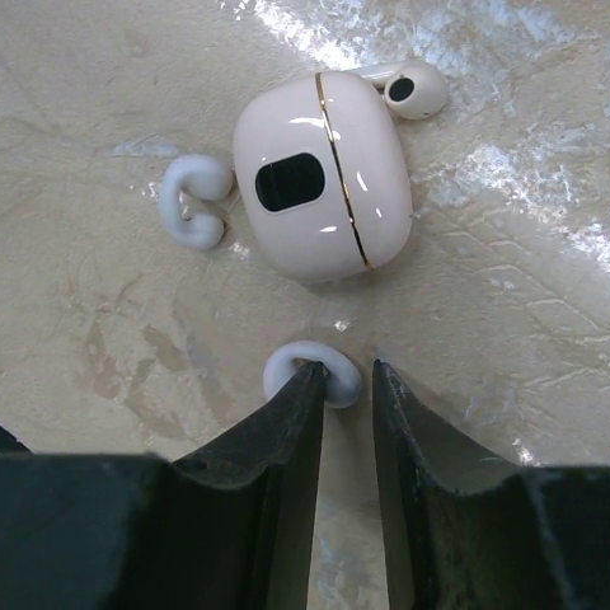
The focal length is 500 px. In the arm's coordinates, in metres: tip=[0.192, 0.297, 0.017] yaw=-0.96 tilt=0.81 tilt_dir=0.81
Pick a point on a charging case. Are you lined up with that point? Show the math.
Charging case: at (320, 170)
Where the gripper would land if lowered straight down: (345, 371)
Error right in the picture ~ -0.002 m
Error up in the picture ~ 0.055 m
Picture right, in the arm's axes = (cos(yaw), sin(yaw)) = (cos(-0.96), sin(-0.96)) = (0.574, -0.819)
Picture up, in the arm's axes = (-sin(yaw), cos(yaw)) = (0.819, 0.574)
Move = error right * picture right + error up * picture up = -0.002 * (0.574, -0.819) + 0.055 * (0.819, 0.574) = (0.044, 0.033) m
Goal = tip + move = (0.192, 0.297) + (0.044, 0.033) = (0.236, 0.330) m
Length of the move = sqrt(0.044**2 + 0.033**2) = 0.055 m
Lined up (within 0.02 m)? 0.055 >= 0.02, so no
